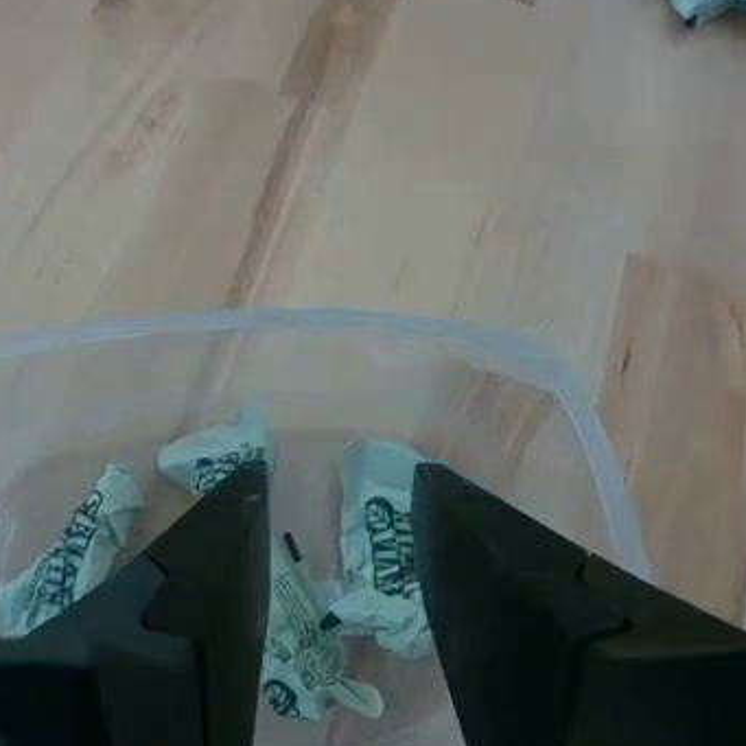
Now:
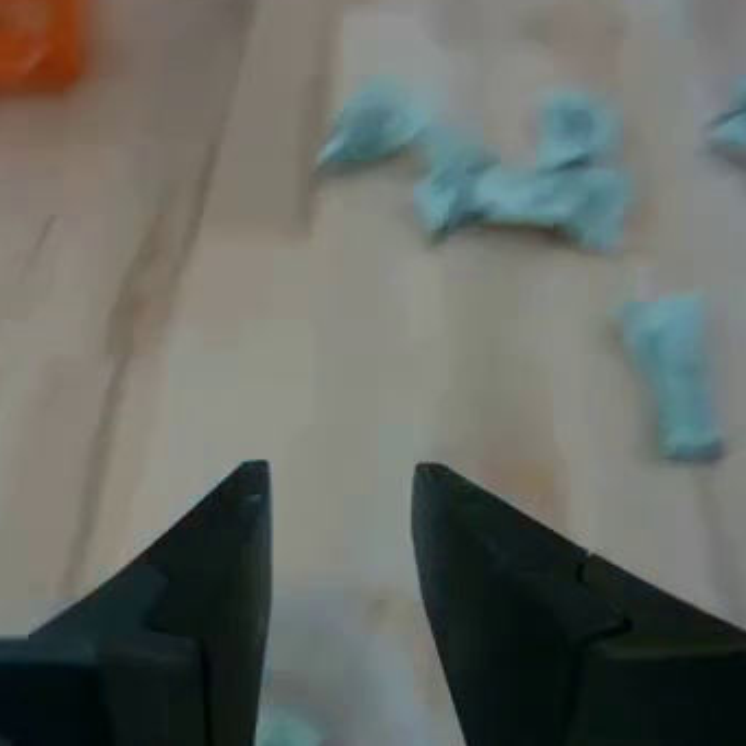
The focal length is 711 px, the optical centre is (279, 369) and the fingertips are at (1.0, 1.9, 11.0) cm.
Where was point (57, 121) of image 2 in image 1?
out of view
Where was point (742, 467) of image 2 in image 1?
out of view
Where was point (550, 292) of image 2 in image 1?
out of view
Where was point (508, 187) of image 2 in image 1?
out of view
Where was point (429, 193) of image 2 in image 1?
out of view
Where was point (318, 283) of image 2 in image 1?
[537, 57]
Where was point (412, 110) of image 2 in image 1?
out of view
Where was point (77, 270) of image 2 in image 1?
out of view
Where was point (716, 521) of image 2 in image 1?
out of view
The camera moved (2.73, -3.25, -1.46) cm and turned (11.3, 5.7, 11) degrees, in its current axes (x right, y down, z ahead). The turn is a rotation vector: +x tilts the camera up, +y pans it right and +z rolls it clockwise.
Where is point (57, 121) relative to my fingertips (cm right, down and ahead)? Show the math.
In image 1: out of view, so can't triangulate
Depth by eye ≈ 29.4 cm
Right of the camera = (x - centre x) * depth / focal length = (57 - 279) * 29.4 / 711 = -9.2 cm
Down from the camera = (y - centre y) * depth / focal length = (121 - 369) * 29.4 / 711 = -10.3 cm
Offset = (right, down, depth) - fingertips = (-9.2, -10.3, 29.4) - (1.0, 1.9, 11.0) = (-10.2, -12.2, 18.4) cm
If I closed now, would that point be between the fingertips? no
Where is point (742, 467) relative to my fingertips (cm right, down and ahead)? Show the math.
In image 1: out of view, so can't triangulate
Depth by eye ≈ 22.5 cm
Right of the camera = (x - centre x) * depth / focal length = (742 - 279) * 22.5 / 711 = 14.7 cm
Down from the camera = (y - centre y) * depth / focal length = (467 - 369) * 22.5 / 711 = 3.1 cm
Offset = (right, down, depth) - fingertips = (14.7, 3.1, 22.5) - (1.0, 1.9, 11.0) = (13.7, 1.2, 11.5) cm
If I closed now, would that point be between the fingertips? no
